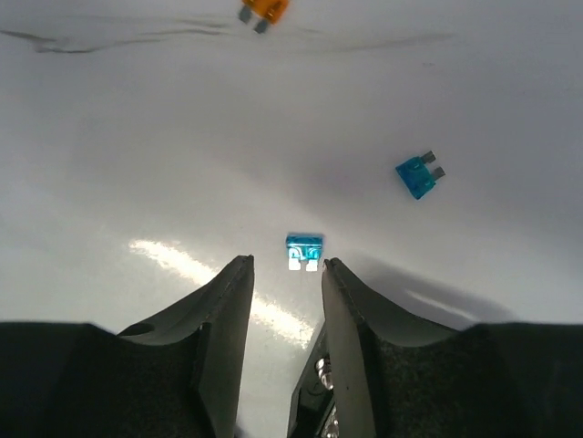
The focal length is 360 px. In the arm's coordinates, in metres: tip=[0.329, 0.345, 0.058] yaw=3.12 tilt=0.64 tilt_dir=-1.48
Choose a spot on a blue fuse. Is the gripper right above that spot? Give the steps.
Blue fuse: pixel (304, 246)
Where the gripper would land: (290, 235)
Offset right in the picture: about 0.007 m
Offset up in the picture: about -0.006 m
Picture right, in the arm's axes = (cos(yaw), sin(yaw)) = (cos(3.12), sin(3.12)) = (-1.000, 0.022)
Picture up, in the arm's axes = (-sin(yaw), cos(yaw)) = (-0.022, -1.000)
Move = offset right * picture right + offset up * picture up = 0.007 * (-1.000, 0.022) + (-0.006) * (-0.022, -1.000) = (-0.007, 0.006) m
Target = tip + move = (0.329, 0.345) + (-0.007, 0.006) = (0.322, 0.351) m
Length of the move = sqrt((-0.007)^2 + 0.006^2) = 0.009 m
Lined up (within 0.02 m)? 0.009 < 0.02, so yes
